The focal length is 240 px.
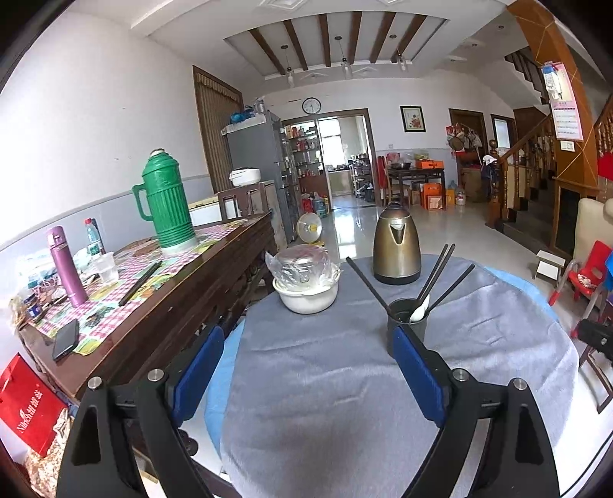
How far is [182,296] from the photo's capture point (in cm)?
42.2

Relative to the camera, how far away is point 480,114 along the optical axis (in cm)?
312.5

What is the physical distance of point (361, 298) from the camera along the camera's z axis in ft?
2.00

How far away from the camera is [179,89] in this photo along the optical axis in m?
1.60

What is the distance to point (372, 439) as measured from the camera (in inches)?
10.27

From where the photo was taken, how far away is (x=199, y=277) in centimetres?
48.5

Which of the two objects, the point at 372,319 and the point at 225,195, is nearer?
the point at 372,319

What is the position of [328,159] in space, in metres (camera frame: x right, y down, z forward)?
(0.455, -2.087, 4.412)

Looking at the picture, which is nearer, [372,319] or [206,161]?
[372,319]

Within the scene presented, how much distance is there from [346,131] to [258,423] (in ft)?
15.69

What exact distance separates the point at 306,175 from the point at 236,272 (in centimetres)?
401.5

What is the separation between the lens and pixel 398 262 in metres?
0.61

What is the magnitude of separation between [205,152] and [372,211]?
2916mm

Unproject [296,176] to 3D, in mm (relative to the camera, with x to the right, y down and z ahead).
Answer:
(-151, -1476, 3841)

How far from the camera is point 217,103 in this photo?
2359mm

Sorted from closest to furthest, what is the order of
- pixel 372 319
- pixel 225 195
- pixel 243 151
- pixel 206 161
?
pixel 372 319 → pixel 225 195 → pixel 206 161 → pixel 243 151

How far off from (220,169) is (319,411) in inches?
106.88

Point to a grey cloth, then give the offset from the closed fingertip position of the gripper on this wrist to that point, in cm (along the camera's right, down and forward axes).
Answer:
[325, 383], offset (3.6, 18.1, 25.2)
